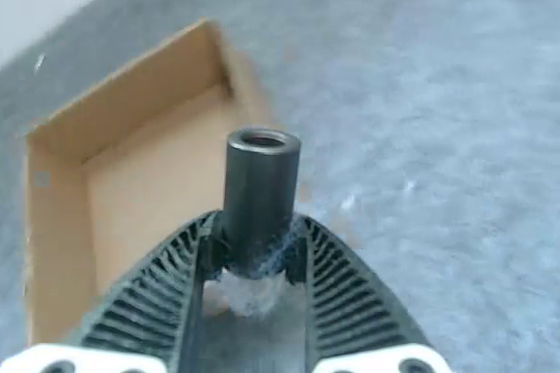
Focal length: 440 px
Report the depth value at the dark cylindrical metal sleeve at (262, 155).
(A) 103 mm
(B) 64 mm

(A)

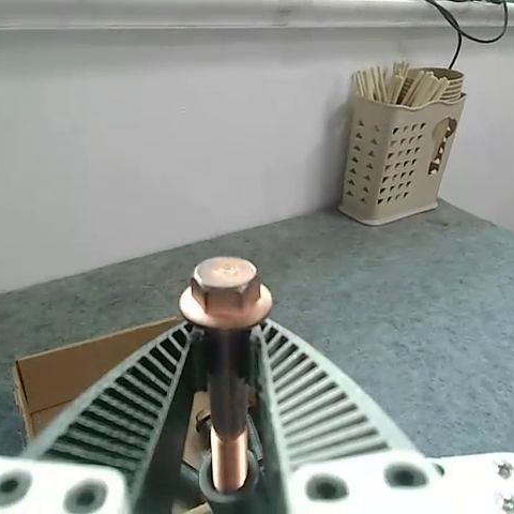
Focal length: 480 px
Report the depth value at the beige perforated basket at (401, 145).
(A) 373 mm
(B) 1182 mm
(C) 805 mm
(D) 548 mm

(D)

